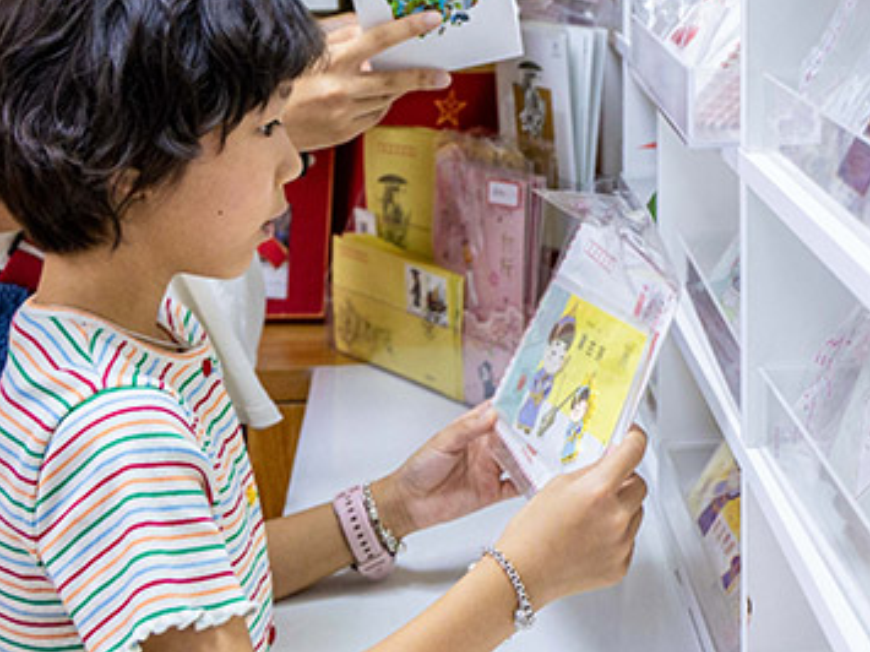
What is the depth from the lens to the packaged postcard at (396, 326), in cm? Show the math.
Opposite edges: (336, 237), (461, 399)
Actual size parallel to the image plane ≈ 30.0 cm
Apparent size = √((461 - 336)² + (399 - 237)²) = 205 px
Focal length ≈ 1560 px
Distance from the camera = focal length × actual size / apparent size = 1560 × 30.0 / 205 = 228.3 cm
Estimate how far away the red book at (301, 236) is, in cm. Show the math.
Opposite edges: (312, 153), (303, 321)
Actual size parallel to the image plane ≈ 28.1 cm
Apparent size = √((312 - 303)² + (321 - 153)²) = 168 px
Distance from the camera = focal length × actual size / apparent size = 1560 × 28.1 / 168 = 260.9 cm
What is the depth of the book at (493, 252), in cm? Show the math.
Opposite edges: (483, 137), (474, 404)
Actual size parallel to the image plane ≈ 36.0 cm
Apparent size = √((483 - 474)² + (404 - 137)²) = 267 px
Distance from the camera = focal length × actual size / apparent size = 1560 × 36.0 / 267 = 210.3 cm
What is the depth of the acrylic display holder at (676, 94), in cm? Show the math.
Opposite edges: (631, 24), (735, 143)
Actual size parallel to the image plane ≈ 13.5 cm
Apparent size = √((735 - 631)² + (143 - 24)²) = 158 px
Distance from the camera = focal length × actual size / apparent size = 1560 × 13.5 / 158 = 133.3 cm
